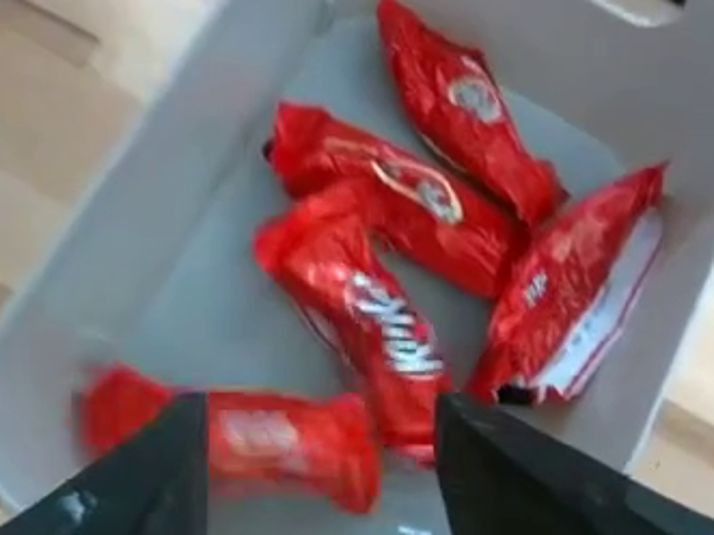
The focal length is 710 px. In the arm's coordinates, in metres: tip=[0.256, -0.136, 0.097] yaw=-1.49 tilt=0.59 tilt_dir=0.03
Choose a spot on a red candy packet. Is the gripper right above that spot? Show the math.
Red candy packet: at (290, 443)
Going straight down, the gripper lands at: (305, 446)
Gap right in the picture: about -0.004 m
Gap up in the picture: about 0.001 m
Picture right, in the arm's axes = (cos(yaw), sin(yaw)) = (cos(-1.49), sin(-1.49)) = (0.081, -0.997)
Picture up, in the arm's axes = (-sin(yaw), cos(yaw)) = (0.997, 0.081)
Move = gap right * picture right + gap up * picture up = -0.004 * (0.081, -0.997) + 0.001 * (0.997, 0.081) = (0.001, 0.004) m
New position = tip + move = (0.256, -0.136) + (0.001, 0.004) = (0.257, -0.132) m
Length of the move = sqrt(0.001^2 + 0.004^2) = 0.004 m
Lined up (within 0.02 m)? 0.004 < 0.02, so yes
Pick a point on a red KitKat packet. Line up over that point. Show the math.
Red KitKat packet: at (430, 214)
Going straight down, the gripper lands at: (305, 446)
Gap right in the picture: about 0.039 m
Gap up in the picture: about 0.068 m
Picture right, in the arm's axes = (cos(yaw), sin(yaw)) = (cos(-1.49), sin(-1.49)) = (0.081, -0.997)
Picture up, in the arm's axes = (-sin(yaw), cos(yaw)) = (0.997, 0.081)
Move = gap right * picture right + gap up * picture up = 0.039 * (0.081, -0.997) + 0.068 * (0.997, 0.081) = (0.071, -0.033) m
New position = tip + move = (0.256, -0.136) + (0.071, -0.033) = (0.327, -0.169) m
Length of the move = sqrt(0.071^2 + (-0.033)^2) = 0.078 m
Lined up to begin with (within 0.02 m)? 0.078 >= 0.02, so no
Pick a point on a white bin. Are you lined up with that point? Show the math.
White bin: at (706, 91)
Going straight down, the gripper lands at: (305, 446)
Gap right in the picture: about 0.112 m
Gap up in the picture: about 0.096 m
Picture right, in the arm's axes = (cos(yaw), sin(yaw)) = (cos(-1.49), sin(-1.49)) = (0.081, -0.997)
Picture up, in the arm's axes = (-sin(yaw), cos(yaw)) = (0.997, 0.081)
Move = gap right * picture right + gap up * picture up = 0.112 * (0.081, -0.997) + 0.096 * (0.997, 0.081) = (0.105, -0.104) m
New position = tip + move = (0.256, -0.136) + (0.105, -0.104) = (0.361, -0.240) m
Length of the move = sqrt(0.105^2 + (-0.104)^2) = 0.148 m
Lined up (within 0.02 m)? 0.148 >= 0.02, so no
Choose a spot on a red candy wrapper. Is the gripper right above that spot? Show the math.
Red candy wrapper: at (447, 89)
Going straight down, the gripper lands at: (305, 446)
Gap right in the picture: about 0.046 m
Gap up in the picture: about 0.109 m
Picture right, in the arm's axes = (cos(yaw), sin(yaw)) = (cos(-1.49), sin(-1.49)) = (0.081, -0.997)
Picture up, in the arm's axes = (-sin(yaw), cos(yaw)) = (0.997, 0.081)
Move = gap right * picture right + gap up * picture up = 0.046 * (0.081, -0.997) + 0.109 * (0.997, 0.081) = (0.112, -0.037) m
New position = tip + move = (0.256, -0.136) + (0.112, -0.037) = (0.368, -0.173) m
Length of the move = sqrt(0.112^2 + (-0.037)^2) = 0.118 m
Lined up (within 0.02 m)? 0.118 >= 0.02, so no
